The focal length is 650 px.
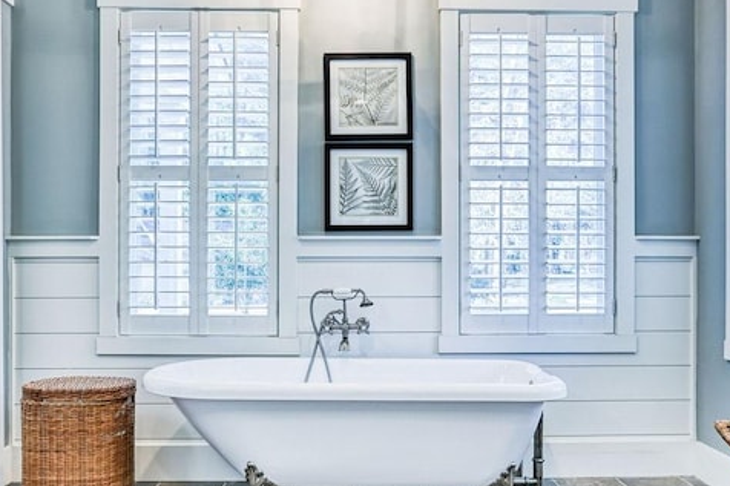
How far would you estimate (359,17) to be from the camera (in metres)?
3.36

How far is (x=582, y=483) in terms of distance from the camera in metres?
3.18

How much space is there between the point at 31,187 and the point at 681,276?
337cm

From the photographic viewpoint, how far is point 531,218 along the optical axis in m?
3.30

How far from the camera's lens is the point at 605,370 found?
333 cm

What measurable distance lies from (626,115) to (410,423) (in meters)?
1.97

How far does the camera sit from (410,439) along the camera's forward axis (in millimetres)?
2505

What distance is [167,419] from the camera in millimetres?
3263

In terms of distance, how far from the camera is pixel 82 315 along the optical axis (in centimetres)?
329

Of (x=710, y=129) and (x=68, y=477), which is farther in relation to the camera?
(x=710, y=129)

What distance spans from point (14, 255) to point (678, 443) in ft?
11.5

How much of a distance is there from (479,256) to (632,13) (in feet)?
4.85

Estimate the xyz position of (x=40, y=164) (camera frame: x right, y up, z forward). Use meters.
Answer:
(-1.66, 0.40, 3.31)

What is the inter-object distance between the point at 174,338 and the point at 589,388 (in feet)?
7.00

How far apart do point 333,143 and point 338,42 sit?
0.53m

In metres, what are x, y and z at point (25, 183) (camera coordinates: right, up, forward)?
(-1.73, 0.30, 3.30)

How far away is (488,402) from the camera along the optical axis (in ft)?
8.04

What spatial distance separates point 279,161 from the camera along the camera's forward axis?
10.7 feet

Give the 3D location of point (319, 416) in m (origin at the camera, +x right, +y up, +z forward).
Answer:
(-0.17, -0.67, 2.49)

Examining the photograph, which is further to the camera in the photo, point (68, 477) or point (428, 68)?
point (428, 68)
